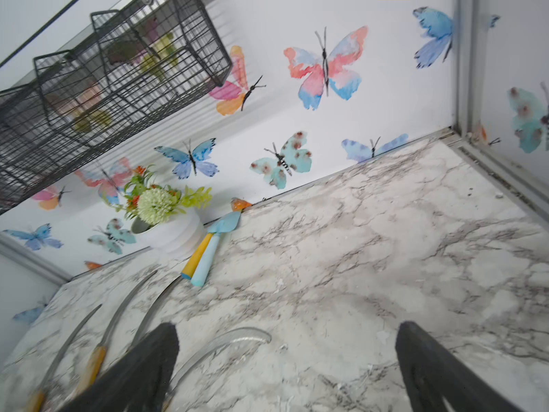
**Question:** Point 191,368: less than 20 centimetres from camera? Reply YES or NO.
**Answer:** NO

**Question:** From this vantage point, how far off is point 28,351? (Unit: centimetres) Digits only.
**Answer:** 56.7

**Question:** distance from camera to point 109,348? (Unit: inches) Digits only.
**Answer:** 17.8

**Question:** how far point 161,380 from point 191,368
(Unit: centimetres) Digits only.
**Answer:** 31.3

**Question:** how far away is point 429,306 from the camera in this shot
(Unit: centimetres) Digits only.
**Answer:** 26.3

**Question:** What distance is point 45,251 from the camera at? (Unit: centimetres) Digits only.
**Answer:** 71.3

